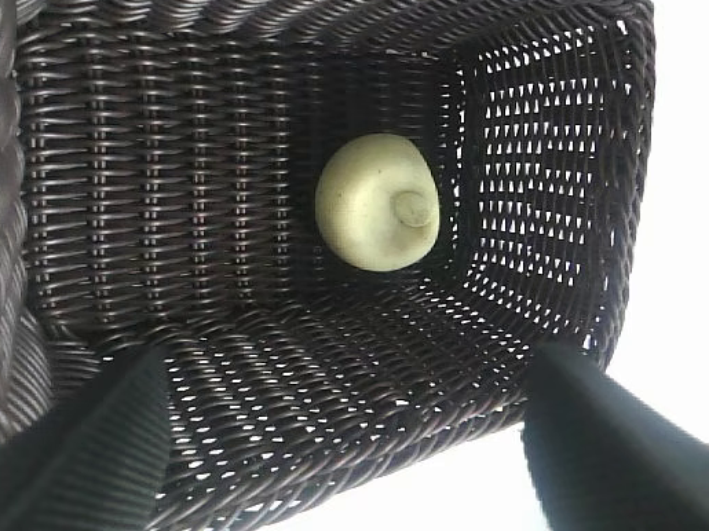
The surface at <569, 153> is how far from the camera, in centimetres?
32.3 centimetres
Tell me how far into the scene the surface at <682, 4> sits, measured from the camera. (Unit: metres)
0.533 metres
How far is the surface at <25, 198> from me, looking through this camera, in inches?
9.7 inches
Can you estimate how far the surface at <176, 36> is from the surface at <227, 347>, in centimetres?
12.1 centimetres
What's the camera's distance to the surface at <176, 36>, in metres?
0.264 metres
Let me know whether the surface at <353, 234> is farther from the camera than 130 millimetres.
Yes
